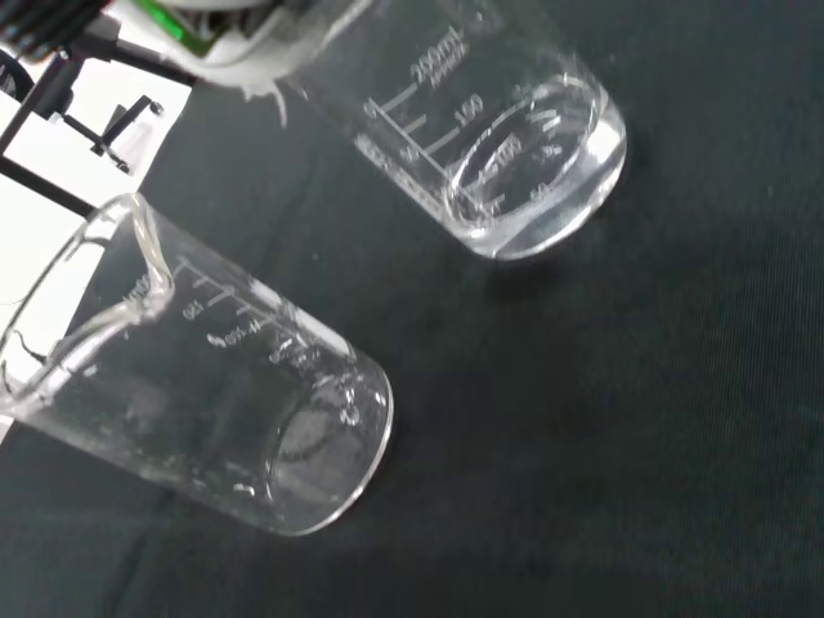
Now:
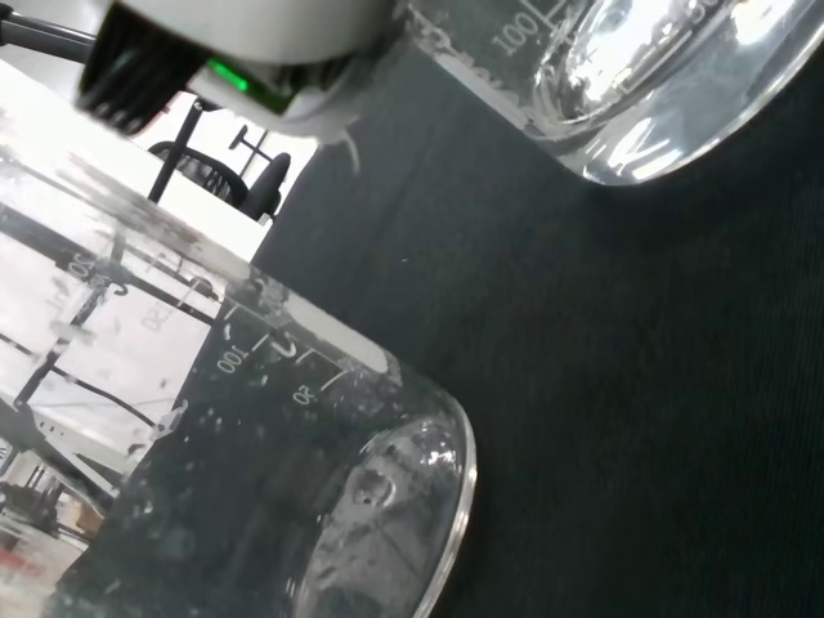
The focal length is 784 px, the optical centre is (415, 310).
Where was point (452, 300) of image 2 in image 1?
[361, 296]
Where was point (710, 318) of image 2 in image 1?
[520, 338]
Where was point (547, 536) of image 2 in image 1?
[438, 440]
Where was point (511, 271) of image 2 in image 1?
[405, 284]
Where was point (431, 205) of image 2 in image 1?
[333, 214]
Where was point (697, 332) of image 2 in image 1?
[514, 344]
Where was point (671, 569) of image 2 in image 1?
[499, 453]
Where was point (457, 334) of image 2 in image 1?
[368, 320]
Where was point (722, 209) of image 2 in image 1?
[529, 279]
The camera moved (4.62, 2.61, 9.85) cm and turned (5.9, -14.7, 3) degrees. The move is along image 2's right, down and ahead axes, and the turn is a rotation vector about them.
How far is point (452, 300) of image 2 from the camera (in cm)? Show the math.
In image 1: (361, 296)
Lens distortion: small
Corrected for the turn = (361, 296) rotated by (-5.9, 14.7, -3) degrees = (566, 375)
Disparity in x = 566 - 452 = 114 px
Pixels from centre = 566 - 415 = 151 px
Depth = (focal length * move right - pixels from centre * move ahead) / disparity = (784 * 4.62 - 151 * 9.85) / 114 = (3622.08 - 1487.35) / 114 = 2134.73 / 114 = 18.7 cm
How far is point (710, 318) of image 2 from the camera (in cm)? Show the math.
In image 1: (520, 338)
Lens distortion: small
Corrected for the turn = (520, 338) rotated by (-5.9, 14.7, -3) degrees = (743, 413)
Disparity in y = 413 - 318 = 95 px
Pixels from centre = 413 - 310 = 103 px
Depth = (focal length * move down - pixels from centre * move ahead) / disparity = (784 * 2.61 - 103 * 9.85) / 95 = (2046.24 - 1014.55) / 95 = 1031.69 / 95 = 10.9 cm
